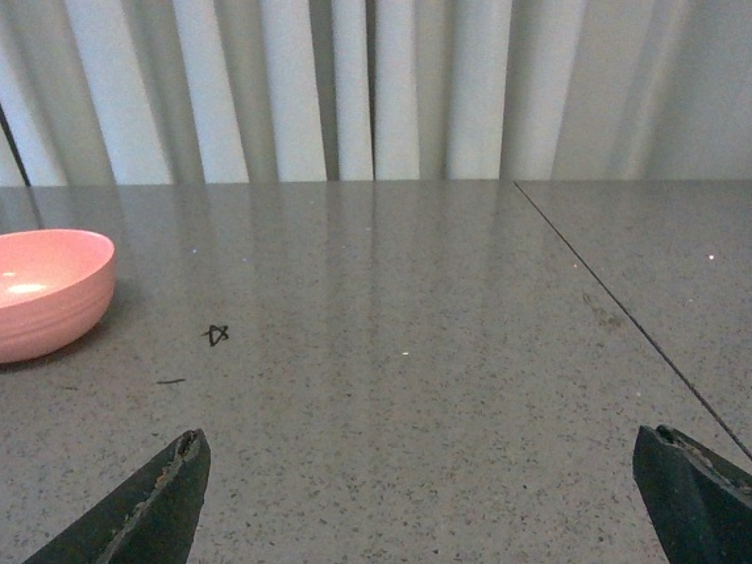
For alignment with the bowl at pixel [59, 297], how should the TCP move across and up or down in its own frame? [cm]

18.8 cm to the left, then 7.2 cm down

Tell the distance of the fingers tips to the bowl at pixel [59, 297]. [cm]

28.3 cm

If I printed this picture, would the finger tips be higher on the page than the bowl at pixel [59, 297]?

no

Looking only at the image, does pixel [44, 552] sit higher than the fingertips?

no

